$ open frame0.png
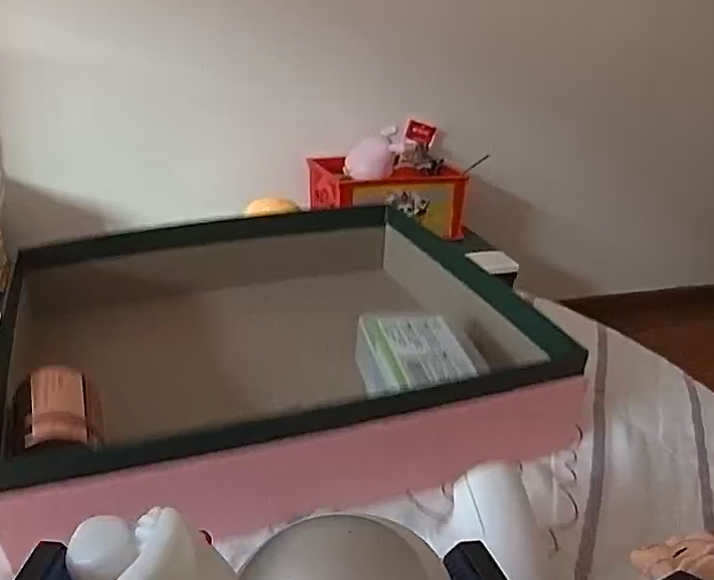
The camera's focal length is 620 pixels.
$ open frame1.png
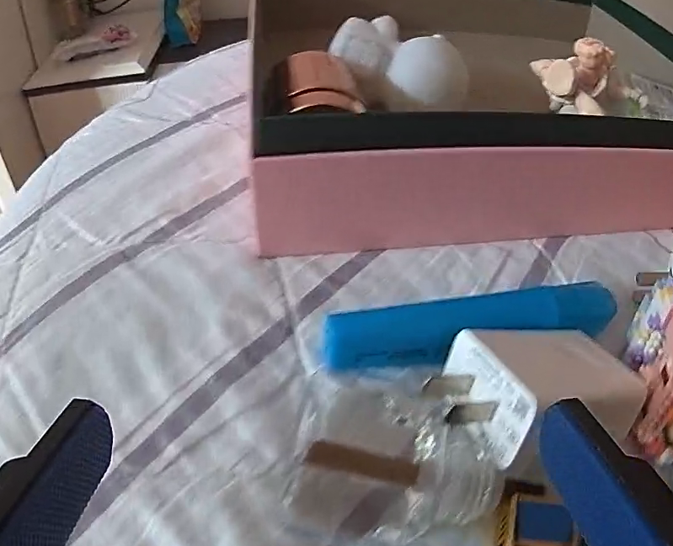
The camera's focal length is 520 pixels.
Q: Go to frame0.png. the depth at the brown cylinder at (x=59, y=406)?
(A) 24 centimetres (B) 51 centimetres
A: (A) 24 centimetres
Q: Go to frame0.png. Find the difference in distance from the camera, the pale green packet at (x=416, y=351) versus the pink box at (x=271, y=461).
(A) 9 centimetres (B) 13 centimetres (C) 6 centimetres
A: (A) 9 centimetres
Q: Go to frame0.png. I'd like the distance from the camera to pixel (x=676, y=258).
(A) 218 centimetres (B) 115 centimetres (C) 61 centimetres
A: (A) 218 centimetres
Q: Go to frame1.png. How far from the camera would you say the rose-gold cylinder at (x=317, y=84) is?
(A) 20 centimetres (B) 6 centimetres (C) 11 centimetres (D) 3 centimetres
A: (A) 20 centimetres
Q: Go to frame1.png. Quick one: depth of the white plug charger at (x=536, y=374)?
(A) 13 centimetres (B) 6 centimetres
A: (A) 13 centimetres
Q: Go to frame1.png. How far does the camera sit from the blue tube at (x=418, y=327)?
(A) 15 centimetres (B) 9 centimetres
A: (A) 15 centimetres
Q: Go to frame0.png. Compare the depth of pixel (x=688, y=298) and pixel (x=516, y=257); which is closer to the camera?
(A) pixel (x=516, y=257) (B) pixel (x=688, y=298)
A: (A) pixel (x=516, y=257)
